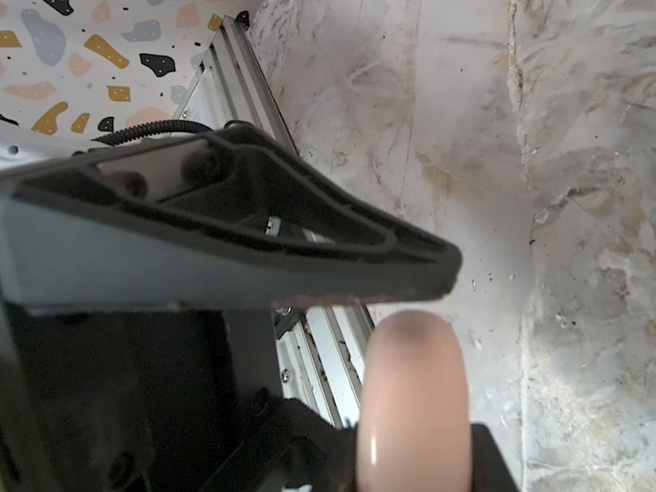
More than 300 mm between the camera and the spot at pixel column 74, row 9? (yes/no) Yes
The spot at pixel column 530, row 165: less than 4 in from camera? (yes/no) No
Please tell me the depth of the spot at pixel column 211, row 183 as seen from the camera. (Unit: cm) Roughly 12.1 cm
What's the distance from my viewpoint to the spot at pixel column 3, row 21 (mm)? Roughly 559 mm
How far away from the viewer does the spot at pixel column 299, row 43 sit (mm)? Roughly 458 mm
